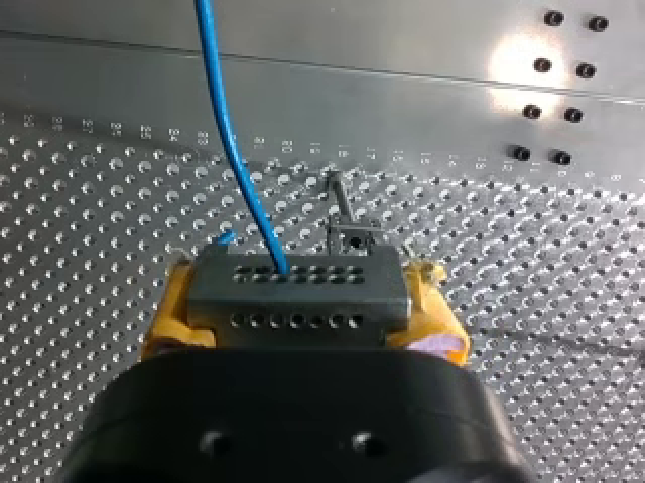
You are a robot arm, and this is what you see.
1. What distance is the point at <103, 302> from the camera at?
19.3 inches
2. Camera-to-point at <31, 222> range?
18.3 inches
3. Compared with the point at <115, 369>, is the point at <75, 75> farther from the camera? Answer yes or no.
No
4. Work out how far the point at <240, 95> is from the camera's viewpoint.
17.4 inches
